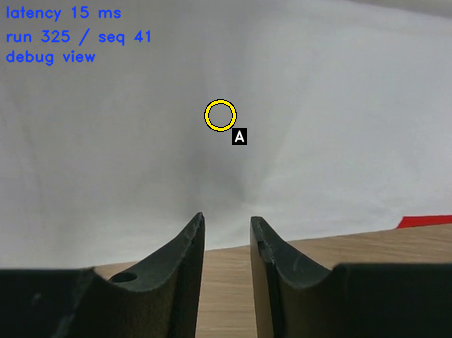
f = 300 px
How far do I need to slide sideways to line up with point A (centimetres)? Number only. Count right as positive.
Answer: -0.3
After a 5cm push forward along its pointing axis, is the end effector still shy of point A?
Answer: nope
